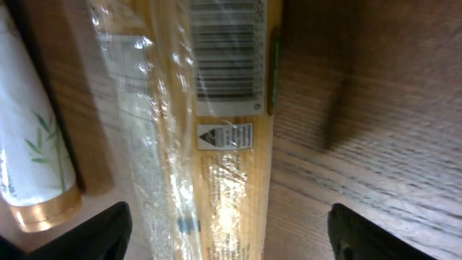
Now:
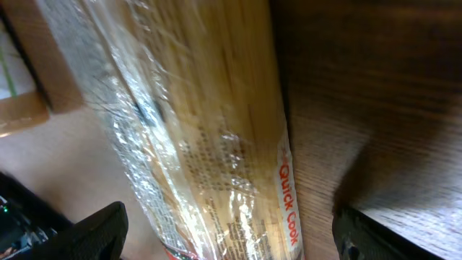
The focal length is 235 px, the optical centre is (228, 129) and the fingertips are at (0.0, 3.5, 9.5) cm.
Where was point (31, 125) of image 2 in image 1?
[71, 214]
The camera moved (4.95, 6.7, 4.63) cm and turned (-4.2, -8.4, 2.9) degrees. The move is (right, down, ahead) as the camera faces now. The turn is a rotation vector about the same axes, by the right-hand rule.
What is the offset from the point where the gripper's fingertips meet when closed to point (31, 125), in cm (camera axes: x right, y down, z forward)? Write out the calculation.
Match in image 1: (71, 214)
Lens distortion: small
Without the rotation = (71, 214) rotated by (4.2, 8.4, -2.9) degrees = (123, 195)
Parallax in x = 123 - 31 = 92 px
Pixels from centre = 123 - 228 = -105 px
Depth = (focal length * move right - pixels from centre * move ahead) / parallax = (235 * 4.95 - (-105) * 4.63) / 92 = (1163.25 - (-486.15)) / 92 = 1649.4 / 92 = 17.9 cm
Right of the camera ≈ -15.3 cm
Down from the camera ≈ -0.3 cm
Offset = (right, down, depth) - fingertips = (-15.3, -0.3, 17.9) - (0.0, 3.5, 9.5) = (-15.3, -3.8, 8.4) cm
Would closing now pinch that exact spot? no
